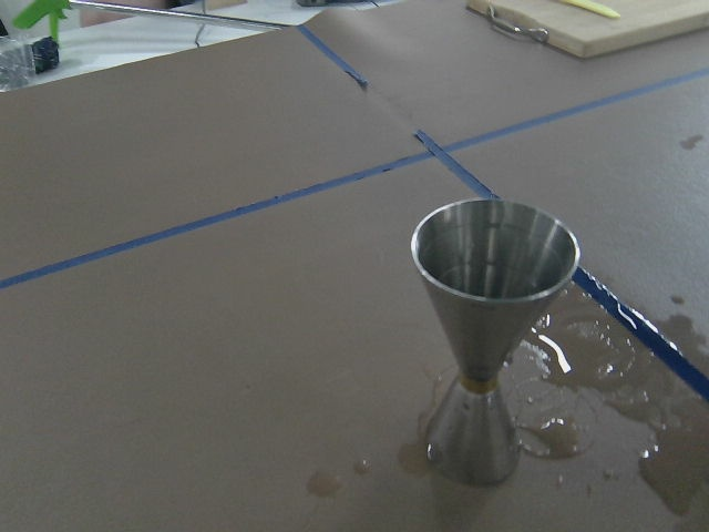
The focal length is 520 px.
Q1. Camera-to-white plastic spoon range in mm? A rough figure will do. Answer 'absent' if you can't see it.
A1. absent

Q2. Kindly provide the distance between the jigger @ (489, 331) and pixel (92, 288). Report lengths in mm. A rough figure will do. Answer 'absent' if you can't see it.
A2. 280

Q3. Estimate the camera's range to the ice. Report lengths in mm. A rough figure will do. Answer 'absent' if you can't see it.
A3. absent

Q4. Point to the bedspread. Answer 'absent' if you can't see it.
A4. absent

Q5. What is the depth value of pixel (379, 371) in mm? A rough figure will do.
A5. 265

